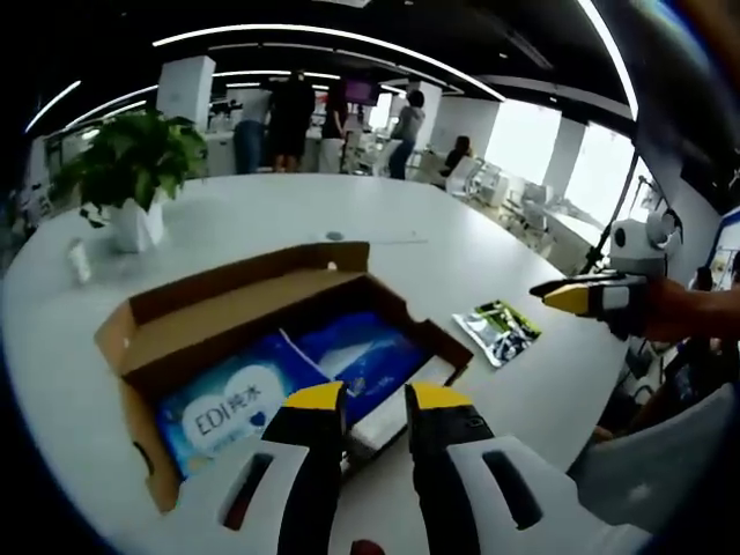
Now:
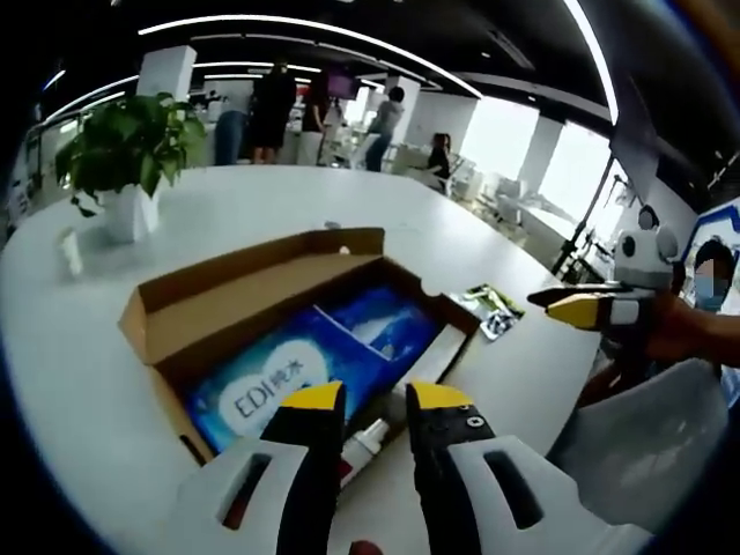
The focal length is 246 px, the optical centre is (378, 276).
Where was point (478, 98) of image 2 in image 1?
[500, 101]
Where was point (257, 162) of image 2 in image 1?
[278, 170]
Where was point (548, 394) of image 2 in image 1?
[556, 430]
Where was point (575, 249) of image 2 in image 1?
[600, 256]
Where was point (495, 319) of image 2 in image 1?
[503, 342]
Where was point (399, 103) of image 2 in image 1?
[420, 108]
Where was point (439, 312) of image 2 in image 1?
[427, 341]
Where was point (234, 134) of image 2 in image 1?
[251, 143]
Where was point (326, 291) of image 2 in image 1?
[295, 314]
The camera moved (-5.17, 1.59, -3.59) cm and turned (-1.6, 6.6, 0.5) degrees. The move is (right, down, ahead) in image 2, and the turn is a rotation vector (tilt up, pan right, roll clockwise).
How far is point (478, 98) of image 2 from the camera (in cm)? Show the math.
In image 1: (500, 101)
Lens distortion: too large to triangulate
Depth ≈ 453.4 cm
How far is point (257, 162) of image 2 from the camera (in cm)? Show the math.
In image 1: (278, 170)
Lens distortion: too large to triangulate
Depth ≈ 229.8 cm
